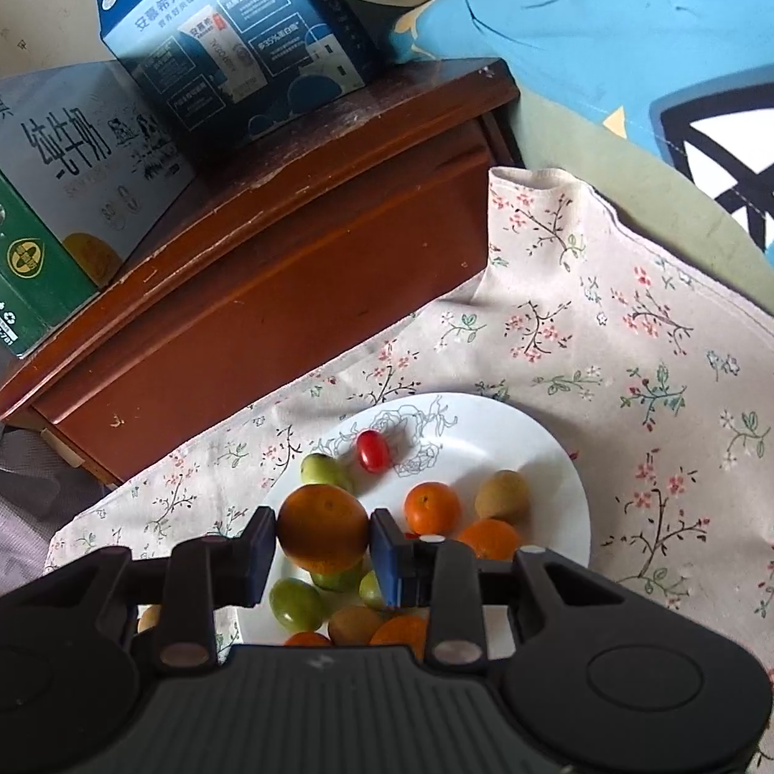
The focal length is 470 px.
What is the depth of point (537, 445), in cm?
22.5
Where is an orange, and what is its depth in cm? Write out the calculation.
Position in the image: (320, 520)
Edge pixels: (322, 484), (322, 575)
Size in the image = 575 - 484 = 91 px
Physical size ~ 2.8 cm
Distance = focal length * physical size / size in the image = 470 * 2.8 / 91 = 14.5 cm
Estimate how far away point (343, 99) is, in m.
0.363
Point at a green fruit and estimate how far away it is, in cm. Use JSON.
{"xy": [296, 605], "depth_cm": 22.3}
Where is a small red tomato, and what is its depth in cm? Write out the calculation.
Position in the image: (373, 447)
Edge pixels: (367, 430), (379, 473)
Size in the image = sqrt((379 - 367)**2 + (473 - 430)**2) = 45 px
Physical size ~ 2.7 cm
Distance = focal length * physical size / size in the image = 470 * 2.7 / 45 = 28.2 cm
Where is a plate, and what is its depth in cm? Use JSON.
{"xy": [455, 438], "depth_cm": 26.3}
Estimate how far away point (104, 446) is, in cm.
39.8
